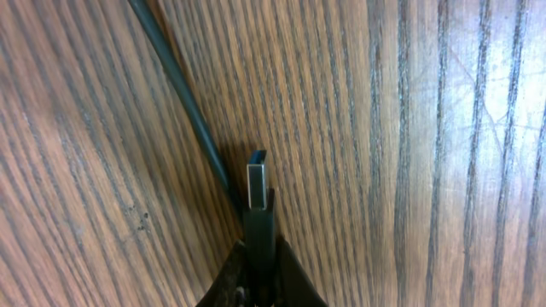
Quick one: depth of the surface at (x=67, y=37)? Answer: 7.7 cm
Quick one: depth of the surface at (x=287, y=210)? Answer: 9.0 cm
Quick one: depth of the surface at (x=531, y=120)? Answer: 7.5 cm
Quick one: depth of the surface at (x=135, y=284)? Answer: 10.5 cm
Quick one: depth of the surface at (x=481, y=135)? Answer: 7.8 cm
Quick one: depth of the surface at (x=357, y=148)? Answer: 8.1 cm
